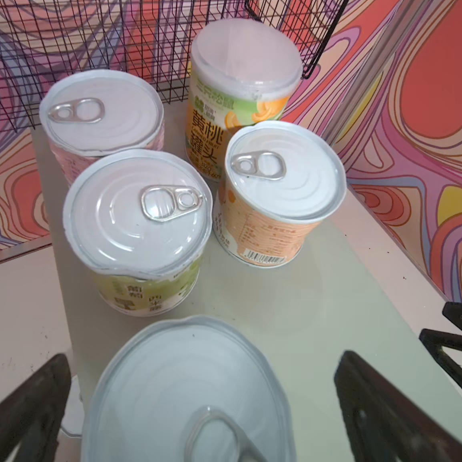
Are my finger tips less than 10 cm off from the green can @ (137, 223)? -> yes
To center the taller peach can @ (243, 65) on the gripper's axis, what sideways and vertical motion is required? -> right 2.9 cm / up 9.2 cm
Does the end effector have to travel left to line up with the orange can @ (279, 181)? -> no
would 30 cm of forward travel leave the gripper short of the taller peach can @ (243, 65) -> no
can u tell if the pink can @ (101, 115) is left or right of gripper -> left
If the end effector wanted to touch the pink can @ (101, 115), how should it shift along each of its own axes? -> left 6.1 cm / up 6.6 cm / forward 11.7 cm
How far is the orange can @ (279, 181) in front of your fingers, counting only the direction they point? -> 9.0 cm
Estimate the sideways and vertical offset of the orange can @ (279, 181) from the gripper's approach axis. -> right 4.9 cm / up 3.4 cm
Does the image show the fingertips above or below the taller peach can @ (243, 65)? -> below
